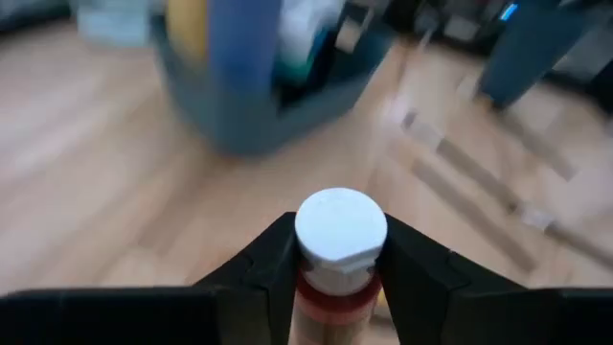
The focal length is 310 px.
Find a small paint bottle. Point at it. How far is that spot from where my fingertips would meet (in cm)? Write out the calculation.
Where the fingertips would meet: pixel (337, 229), depth ≈ 11.0 cm
Small paint bottle: pixel (341, 223), depth ≈ 9.1 cm
Forward = object depth - fingertip depth = 9.1 - 11.0 = -1.9 cm
Right of the fingertips ≈ -0.1 cm
Down from the fingertips ≈ -0.5 cm
Total distance = √(forward² + right² + down²) = √((-1.9)² + (-0.1)² + (-0.5)²) = 2.0 cm
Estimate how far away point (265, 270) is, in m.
0.07
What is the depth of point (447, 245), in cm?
25.1
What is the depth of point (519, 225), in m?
0.28
